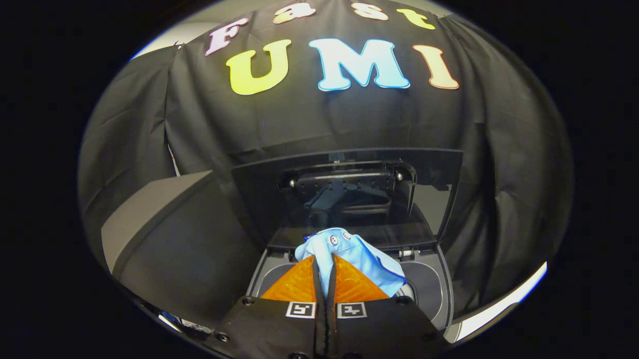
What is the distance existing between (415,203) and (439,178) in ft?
0.187

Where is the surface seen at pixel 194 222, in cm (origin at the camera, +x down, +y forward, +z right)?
(7.6, 21.7, -20.7)

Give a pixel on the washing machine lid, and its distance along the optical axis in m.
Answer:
(349, 187), 0.227 m

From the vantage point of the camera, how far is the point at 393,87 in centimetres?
49.9

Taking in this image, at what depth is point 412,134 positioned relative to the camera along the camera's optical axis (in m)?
0.571

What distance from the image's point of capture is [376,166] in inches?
8.30

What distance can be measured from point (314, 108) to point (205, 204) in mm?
505

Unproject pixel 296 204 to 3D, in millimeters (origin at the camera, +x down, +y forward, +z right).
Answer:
(44, 257, -35)

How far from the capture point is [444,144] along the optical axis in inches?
22.72

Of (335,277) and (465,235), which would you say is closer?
(335,277)

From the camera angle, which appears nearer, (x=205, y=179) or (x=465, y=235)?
(x=205, y=179)

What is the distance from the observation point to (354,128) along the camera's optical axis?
57.8 cm

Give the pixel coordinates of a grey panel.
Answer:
(173, 239)

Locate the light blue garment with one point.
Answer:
[349, 255]

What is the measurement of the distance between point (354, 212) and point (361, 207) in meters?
0.016

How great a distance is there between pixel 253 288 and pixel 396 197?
0.996ft

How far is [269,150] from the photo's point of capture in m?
0.666

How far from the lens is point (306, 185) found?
0.769 ft

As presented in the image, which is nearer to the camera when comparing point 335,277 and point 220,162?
point 335,277

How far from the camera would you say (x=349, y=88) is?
0.516 m
